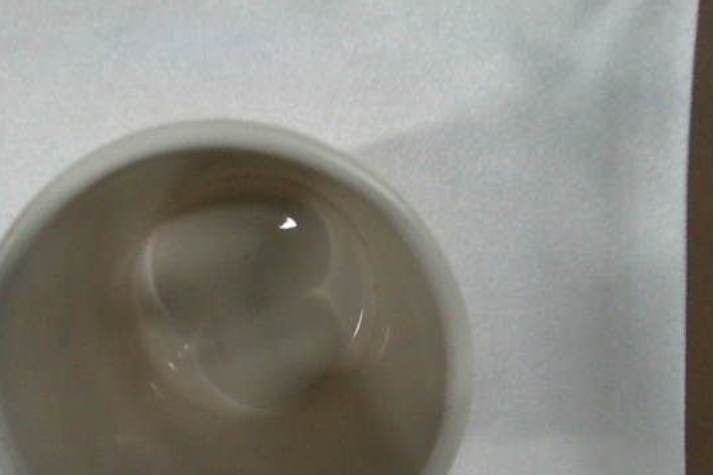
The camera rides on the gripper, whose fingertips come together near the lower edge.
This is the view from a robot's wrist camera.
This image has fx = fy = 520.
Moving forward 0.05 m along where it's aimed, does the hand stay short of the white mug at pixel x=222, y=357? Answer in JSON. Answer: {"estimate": false}
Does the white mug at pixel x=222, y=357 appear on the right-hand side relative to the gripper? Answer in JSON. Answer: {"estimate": false}
